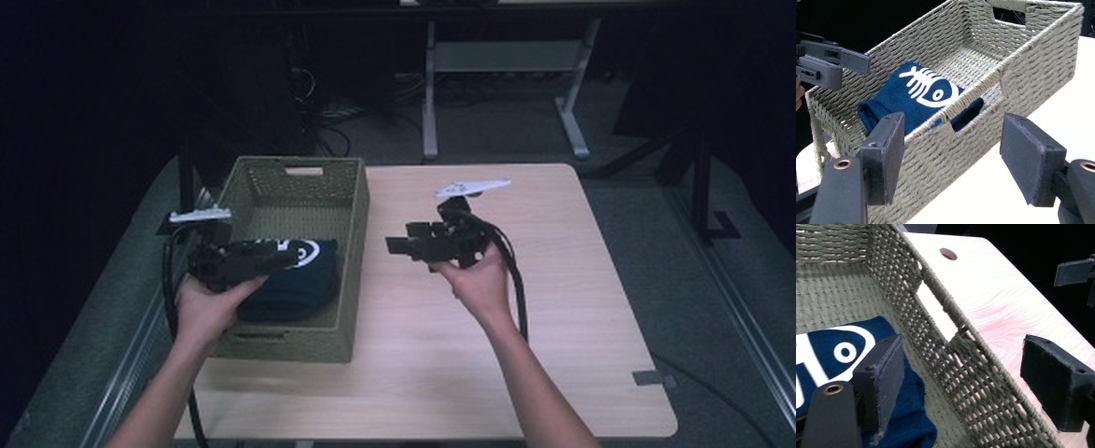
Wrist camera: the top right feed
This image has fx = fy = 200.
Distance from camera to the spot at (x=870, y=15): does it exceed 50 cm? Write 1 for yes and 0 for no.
1
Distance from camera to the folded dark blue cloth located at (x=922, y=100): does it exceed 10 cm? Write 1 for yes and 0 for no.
1
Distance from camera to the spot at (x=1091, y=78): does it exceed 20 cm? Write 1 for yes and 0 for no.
1
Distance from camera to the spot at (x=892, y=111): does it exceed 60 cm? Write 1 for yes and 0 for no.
0
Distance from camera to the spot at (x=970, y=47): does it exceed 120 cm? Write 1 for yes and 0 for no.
0
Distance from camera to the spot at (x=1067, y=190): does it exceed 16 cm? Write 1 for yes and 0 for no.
0
